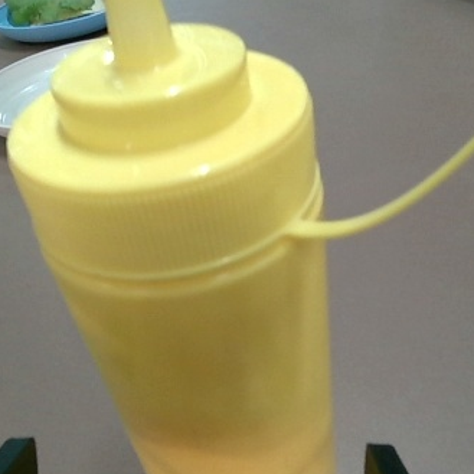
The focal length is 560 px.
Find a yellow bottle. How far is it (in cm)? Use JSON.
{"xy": [163, 160], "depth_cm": 9.2}
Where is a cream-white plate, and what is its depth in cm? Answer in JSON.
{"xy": [0, 98], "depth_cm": 52.8}
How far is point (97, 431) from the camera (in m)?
0.246
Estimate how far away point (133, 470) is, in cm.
22.9
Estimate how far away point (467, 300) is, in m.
0.276
